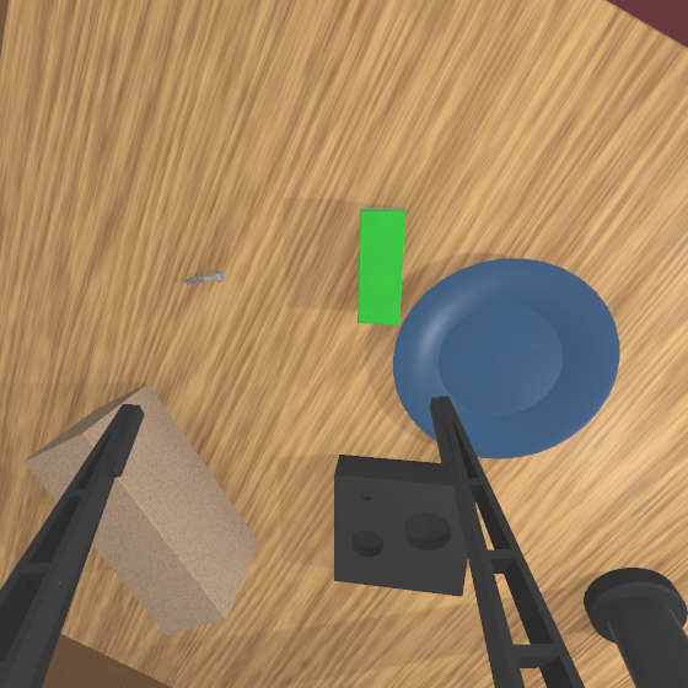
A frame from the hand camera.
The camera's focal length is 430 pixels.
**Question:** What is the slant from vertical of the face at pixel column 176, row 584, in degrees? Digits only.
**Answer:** 90

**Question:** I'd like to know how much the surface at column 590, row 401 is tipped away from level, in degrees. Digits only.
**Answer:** 11

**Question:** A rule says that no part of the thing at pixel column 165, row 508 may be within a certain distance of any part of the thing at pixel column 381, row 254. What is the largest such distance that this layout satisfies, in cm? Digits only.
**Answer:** 23.2

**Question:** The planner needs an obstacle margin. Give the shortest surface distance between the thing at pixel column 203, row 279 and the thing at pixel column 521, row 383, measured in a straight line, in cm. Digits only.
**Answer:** 16.3

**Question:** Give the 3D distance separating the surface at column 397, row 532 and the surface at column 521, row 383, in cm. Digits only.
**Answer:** 18.6

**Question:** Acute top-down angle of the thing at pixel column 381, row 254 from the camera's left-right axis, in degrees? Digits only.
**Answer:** 90

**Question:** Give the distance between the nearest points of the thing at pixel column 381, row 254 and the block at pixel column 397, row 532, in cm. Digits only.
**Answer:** 15.2

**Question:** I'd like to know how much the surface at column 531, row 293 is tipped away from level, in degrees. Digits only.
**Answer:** 18

